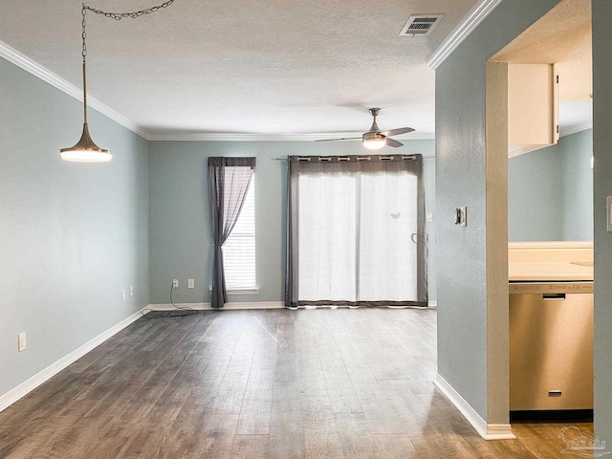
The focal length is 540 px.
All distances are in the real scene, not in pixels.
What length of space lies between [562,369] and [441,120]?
186 centimetres

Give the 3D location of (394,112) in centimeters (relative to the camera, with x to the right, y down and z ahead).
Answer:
(103, -137, 624)

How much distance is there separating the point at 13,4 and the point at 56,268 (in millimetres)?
2266

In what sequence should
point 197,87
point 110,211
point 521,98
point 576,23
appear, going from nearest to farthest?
point 576,23 < point 521,98 < point 197,87 < point 110,211

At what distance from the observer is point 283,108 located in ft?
19.4

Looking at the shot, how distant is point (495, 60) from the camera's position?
9.82 ft

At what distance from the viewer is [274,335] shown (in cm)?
585

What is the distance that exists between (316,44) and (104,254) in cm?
339

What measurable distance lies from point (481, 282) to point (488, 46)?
4.38 ft

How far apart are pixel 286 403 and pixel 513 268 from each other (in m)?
1.78

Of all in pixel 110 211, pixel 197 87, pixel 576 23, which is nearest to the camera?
pixel 576 23

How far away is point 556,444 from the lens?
2955mm

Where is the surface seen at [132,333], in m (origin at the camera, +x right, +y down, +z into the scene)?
(-1.95, 1.17, 6.03)

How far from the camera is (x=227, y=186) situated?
7.58 m

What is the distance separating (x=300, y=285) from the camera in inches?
303

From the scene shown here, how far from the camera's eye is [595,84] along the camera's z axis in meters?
1.87

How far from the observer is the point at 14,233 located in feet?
12.7

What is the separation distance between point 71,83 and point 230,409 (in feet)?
10.4

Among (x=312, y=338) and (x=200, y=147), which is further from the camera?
(x=200, y=147)

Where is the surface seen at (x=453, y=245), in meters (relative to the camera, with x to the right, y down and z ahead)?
(1.01, 0.11, 3.64)

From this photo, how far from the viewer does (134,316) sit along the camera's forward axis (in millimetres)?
6812

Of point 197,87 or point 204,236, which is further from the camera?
point 204,236

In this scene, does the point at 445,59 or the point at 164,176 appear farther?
the point at 164,176
